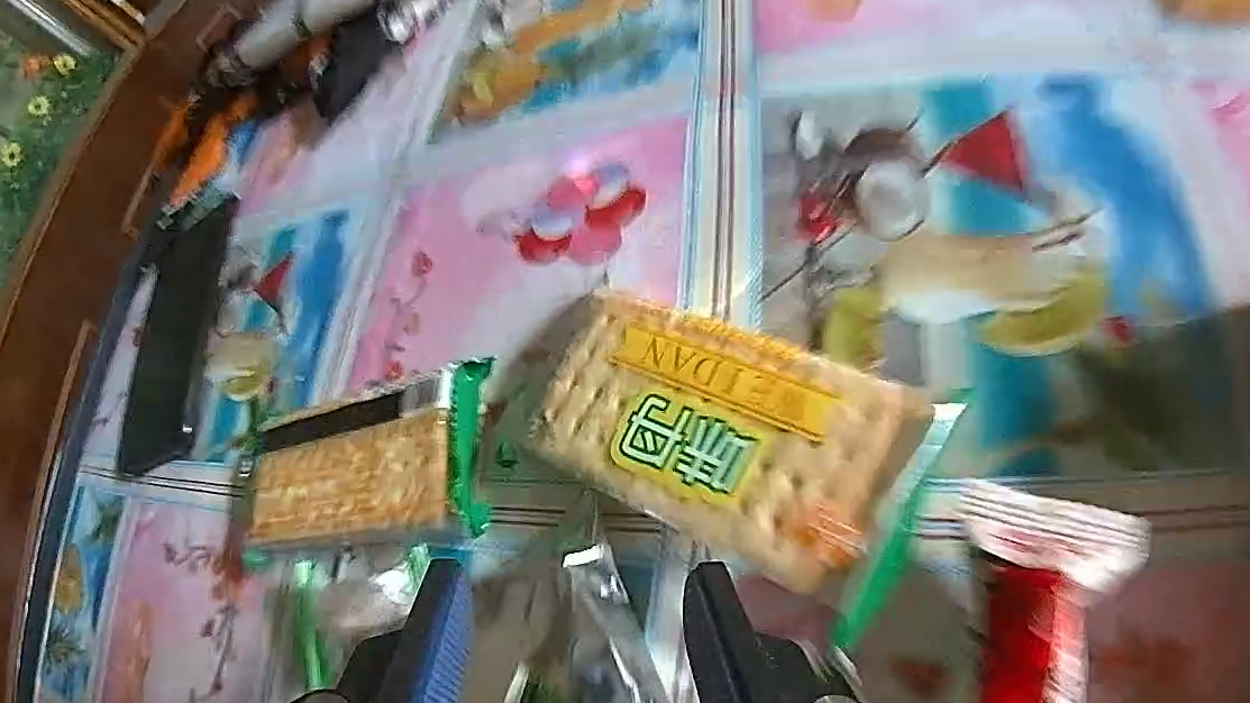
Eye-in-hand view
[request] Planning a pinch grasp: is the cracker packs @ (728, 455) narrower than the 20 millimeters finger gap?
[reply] No
